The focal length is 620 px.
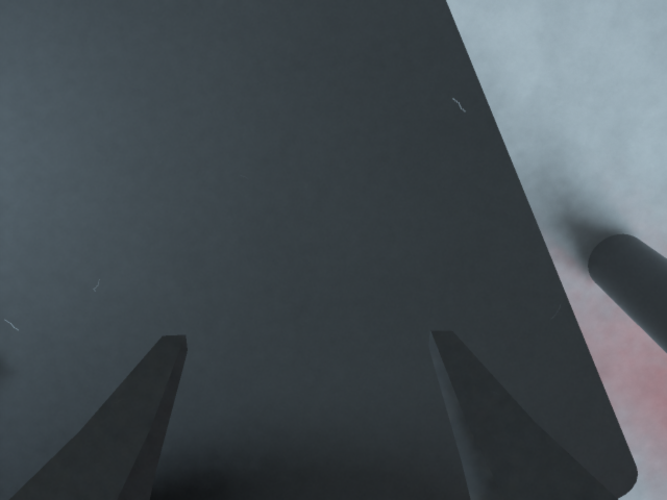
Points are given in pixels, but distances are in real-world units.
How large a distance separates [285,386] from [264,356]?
18 millimetres

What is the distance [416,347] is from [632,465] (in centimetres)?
12.2

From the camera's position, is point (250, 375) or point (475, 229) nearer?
point (475, 229)

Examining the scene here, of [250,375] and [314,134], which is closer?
[314,134]

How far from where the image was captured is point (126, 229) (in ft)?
0.840

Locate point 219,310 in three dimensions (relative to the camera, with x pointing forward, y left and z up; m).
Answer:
(0.268, 0.049, -0.026)

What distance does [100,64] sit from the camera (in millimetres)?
234

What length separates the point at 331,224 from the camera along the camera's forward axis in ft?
0.835

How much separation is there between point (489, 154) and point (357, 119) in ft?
0.176

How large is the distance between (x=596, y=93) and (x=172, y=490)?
0.785 metres

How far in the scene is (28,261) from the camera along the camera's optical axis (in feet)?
0.857

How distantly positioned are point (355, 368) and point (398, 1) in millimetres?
153

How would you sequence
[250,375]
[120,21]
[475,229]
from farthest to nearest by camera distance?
[250,375] → [475,229] → [120,21]

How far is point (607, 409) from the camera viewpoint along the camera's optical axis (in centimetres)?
28.3

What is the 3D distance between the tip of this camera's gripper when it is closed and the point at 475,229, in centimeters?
11.3

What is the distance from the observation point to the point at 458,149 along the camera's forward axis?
244 mm

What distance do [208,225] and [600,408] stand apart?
0.635 ft

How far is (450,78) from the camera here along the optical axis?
235mm

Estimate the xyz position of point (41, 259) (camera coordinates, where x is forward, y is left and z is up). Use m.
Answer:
(0.261, 0.123, -0.004)

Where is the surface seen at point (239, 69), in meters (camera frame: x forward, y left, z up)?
(0.234, 0.036, 0.068)

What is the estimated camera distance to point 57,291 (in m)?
0.266

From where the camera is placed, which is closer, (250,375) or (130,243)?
(130,243)

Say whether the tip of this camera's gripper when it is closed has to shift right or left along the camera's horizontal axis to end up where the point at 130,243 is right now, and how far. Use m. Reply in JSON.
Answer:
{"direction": "left", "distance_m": 0.078}

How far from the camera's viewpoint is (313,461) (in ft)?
0.965

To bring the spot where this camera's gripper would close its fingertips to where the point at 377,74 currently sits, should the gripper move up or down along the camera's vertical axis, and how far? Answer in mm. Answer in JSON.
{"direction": "up", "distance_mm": 91}

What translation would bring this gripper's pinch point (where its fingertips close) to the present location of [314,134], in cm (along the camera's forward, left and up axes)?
(7.4, 0.1, 6.9)

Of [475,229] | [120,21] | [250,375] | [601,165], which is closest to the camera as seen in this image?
[120,21]
